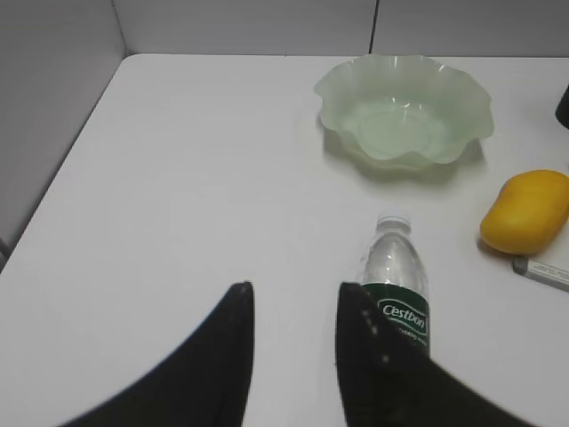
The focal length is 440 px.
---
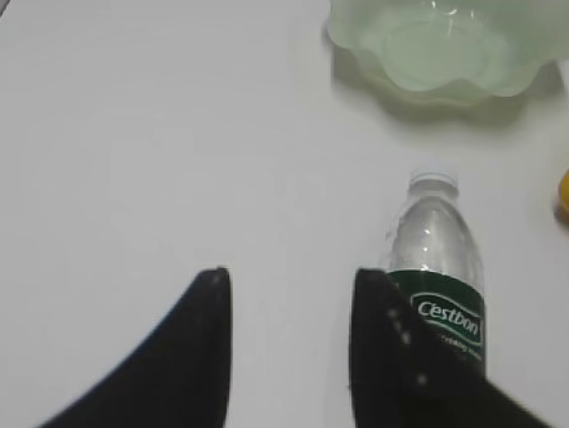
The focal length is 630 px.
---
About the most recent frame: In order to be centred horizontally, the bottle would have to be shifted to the left.
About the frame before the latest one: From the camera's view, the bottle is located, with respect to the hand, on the right.
